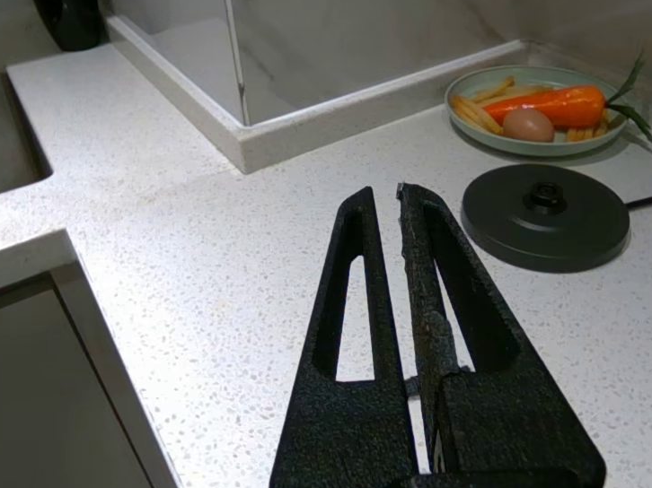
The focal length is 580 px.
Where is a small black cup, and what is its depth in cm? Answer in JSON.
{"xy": [66, 5], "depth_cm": 86.0}
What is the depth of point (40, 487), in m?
0.698
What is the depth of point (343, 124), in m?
0.641
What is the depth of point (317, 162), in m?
0.611
